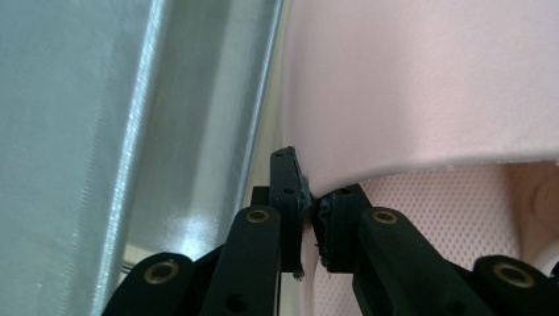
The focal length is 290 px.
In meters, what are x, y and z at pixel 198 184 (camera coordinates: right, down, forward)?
(-0.093, 0.031, 0.329)

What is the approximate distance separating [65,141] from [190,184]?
0.17 meters

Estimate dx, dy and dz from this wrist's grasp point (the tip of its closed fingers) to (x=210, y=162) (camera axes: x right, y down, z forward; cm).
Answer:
(-8.9, -0.2, 21.4)

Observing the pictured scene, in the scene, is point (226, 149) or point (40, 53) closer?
point (226, 149)

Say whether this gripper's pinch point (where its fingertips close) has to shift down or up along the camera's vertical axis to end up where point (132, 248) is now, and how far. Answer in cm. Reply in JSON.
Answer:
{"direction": "down", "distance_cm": 10.2}

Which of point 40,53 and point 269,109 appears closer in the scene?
point 269,109

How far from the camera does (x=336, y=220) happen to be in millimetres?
81

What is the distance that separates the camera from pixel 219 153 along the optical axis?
1.067 ft

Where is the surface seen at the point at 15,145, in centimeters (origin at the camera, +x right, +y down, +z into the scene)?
(-34.2, -1.6, 36.7)

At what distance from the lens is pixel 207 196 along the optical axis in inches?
12.87

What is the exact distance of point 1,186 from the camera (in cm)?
37.0

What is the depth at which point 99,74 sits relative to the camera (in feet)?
1.13

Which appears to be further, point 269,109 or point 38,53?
point 38,53

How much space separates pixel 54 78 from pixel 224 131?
0.770ft

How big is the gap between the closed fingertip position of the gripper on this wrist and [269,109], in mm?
212

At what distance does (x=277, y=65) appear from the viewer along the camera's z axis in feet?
1.03

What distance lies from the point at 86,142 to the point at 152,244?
0.15 m

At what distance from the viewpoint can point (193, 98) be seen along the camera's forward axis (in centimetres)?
33.2

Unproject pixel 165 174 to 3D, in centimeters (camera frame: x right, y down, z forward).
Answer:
(-13.5, 1.9, 33.7)

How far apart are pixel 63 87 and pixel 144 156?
0.14 m

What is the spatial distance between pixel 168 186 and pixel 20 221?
0.21 metres

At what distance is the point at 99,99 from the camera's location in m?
0.34

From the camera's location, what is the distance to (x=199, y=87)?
0.33 metres

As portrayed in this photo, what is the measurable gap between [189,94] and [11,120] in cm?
24.7
